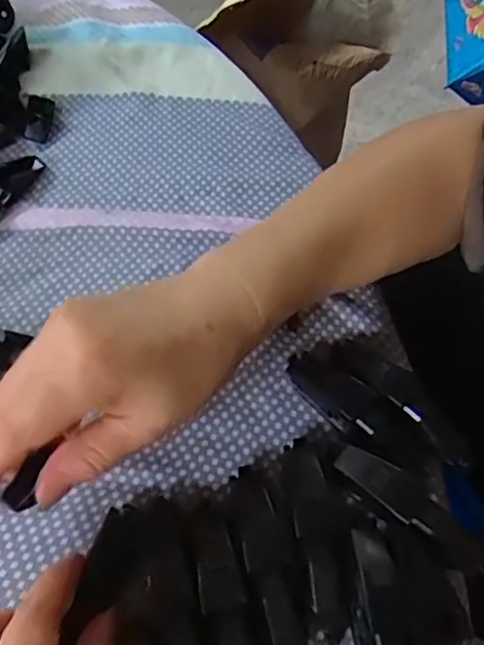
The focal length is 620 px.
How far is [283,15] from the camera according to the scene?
88.2 cm

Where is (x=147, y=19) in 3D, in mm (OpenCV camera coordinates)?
(-76, -243, 480)

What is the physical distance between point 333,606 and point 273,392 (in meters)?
0.100

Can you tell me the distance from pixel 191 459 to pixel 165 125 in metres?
0.229

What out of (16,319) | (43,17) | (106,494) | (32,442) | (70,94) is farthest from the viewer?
(43,17)

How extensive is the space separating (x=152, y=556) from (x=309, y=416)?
0.320 ft

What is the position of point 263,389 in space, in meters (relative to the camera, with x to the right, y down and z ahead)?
(0.011, 0.033, 0.321)

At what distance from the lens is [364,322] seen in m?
0.333

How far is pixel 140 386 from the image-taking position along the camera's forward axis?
0.243 meters

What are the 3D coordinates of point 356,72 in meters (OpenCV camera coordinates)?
(0.170, -0.374, 0.903)

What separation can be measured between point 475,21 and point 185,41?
100.9 cm

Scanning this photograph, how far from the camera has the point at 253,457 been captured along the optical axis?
0.303 metres

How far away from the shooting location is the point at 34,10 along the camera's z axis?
50.1 cm

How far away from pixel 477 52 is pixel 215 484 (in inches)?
48.85

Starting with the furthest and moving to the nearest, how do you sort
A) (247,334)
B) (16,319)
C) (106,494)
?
(16,319) > (106,494) > (247,334)

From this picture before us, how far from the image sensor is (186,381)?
254 mm

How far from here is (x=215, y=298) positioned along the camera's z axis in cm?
26.9

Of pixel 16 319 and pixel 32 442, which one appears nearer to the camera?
pixel 32 442

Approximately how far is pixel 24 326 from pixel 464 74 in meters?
1.225

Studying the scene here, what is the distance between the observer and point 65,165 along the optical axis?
405 mm

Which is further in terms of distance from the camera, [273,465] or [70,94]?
[70,94]

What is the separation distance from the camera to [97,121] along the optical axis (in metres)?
0.424

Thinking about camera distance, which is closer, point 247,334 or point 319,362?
point 247,334
